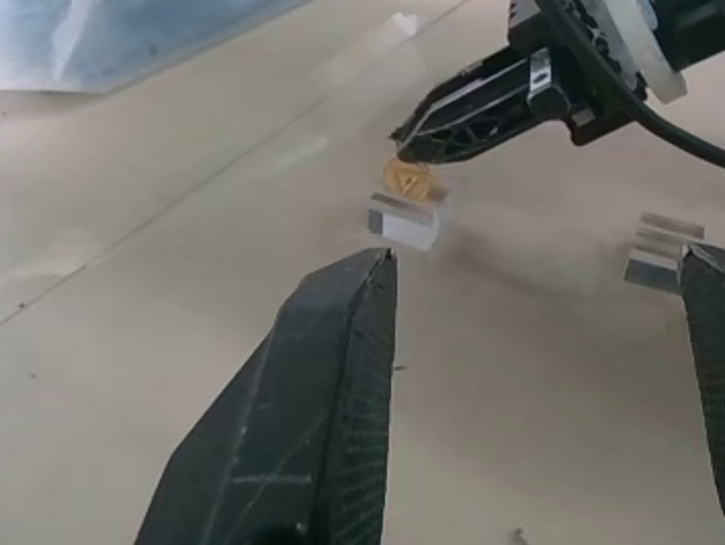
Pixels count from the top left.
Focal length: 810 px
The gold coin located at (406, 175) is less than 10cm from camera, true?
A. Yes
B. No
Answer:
B. No
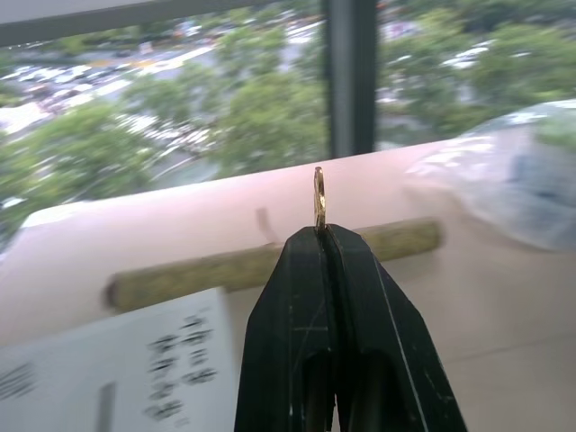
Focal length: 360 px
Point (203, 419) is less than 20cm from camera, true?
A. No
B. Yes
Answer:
B. Yes
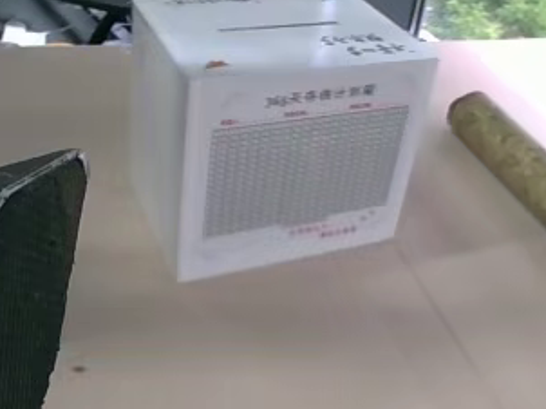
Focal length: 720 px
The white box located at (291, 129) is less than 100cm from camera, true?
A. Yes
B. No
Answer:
A. Yes
